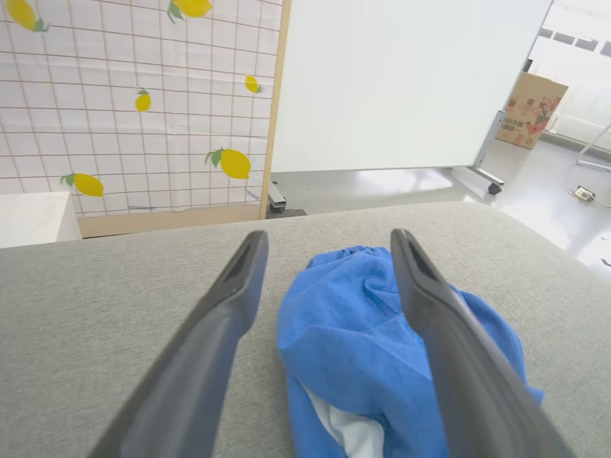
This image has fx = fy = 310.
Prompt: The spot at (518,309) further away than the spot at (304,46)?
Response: no

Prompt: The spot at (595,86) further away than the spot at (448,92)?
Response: yes

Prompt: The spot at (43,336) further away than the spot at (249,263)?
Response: yes

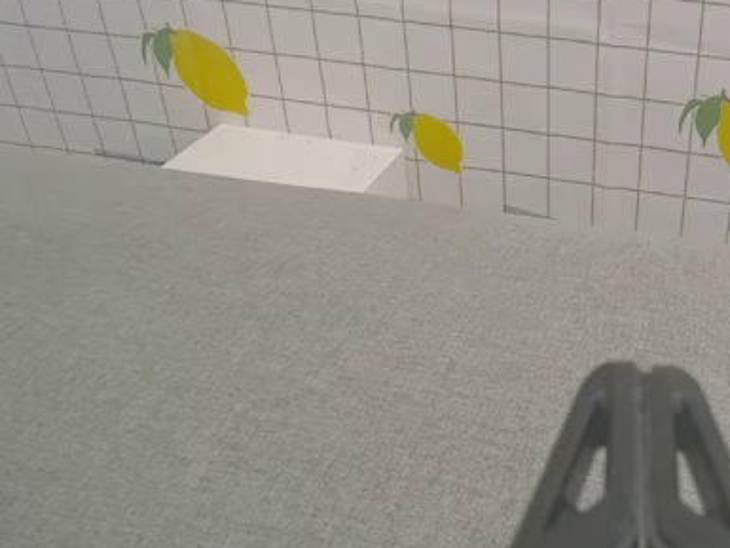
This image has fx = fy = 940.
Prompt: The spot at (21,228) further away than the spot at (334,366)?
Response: yes

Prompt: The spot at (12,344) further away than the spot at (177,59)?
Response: no

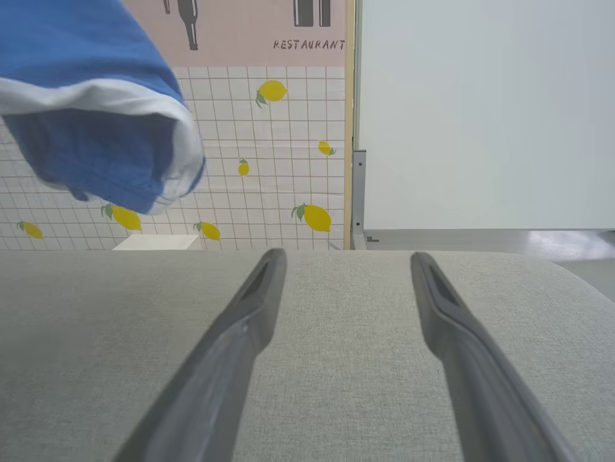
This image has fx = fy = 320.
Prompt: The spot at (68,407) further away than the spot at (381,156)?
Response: no

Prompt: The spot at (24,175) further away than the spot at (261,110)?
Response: yes

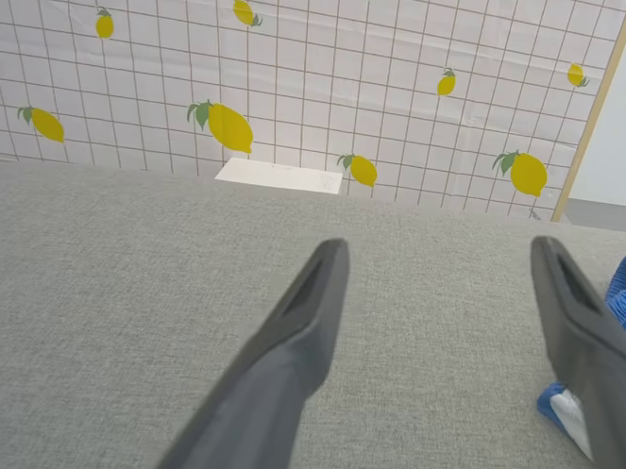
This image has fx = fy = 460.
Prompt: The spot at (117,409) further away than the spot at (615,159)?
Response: no

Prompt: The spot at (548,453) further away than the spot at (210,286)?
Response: no

